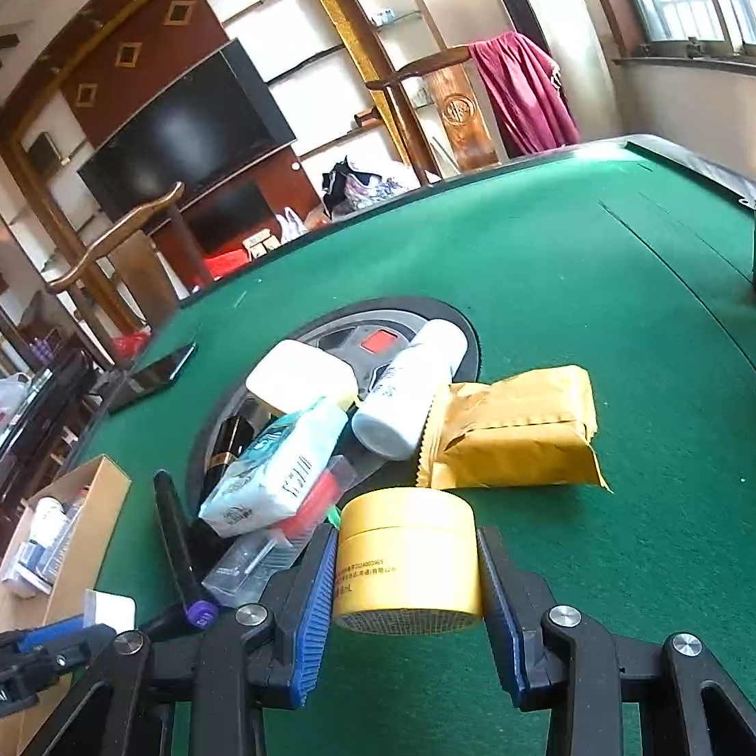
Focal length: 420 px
Query: A person facing the same way as the camera: which side of the yellow jar is the tissue pack on for them, right or left?
Result: left
Query: A time-of-flight sensor at the camera times light round trips. Which gives the shorter round trip: the white bottle at [410, 385] or the yellow jar?
Result: the yellow jar
Query: If someone meant to list the white bottle at [410, 385] and the tissue pack from right to left but mistakenly went left to right, which would they name first, the white bottle at [410, 385] or the tissue pack?
Result: the tissue pack
Query: If the yellow jar is ranked as less distant from the camera than the white bottle at [410, 385], is that ranking wrong or correct?
Result: correct
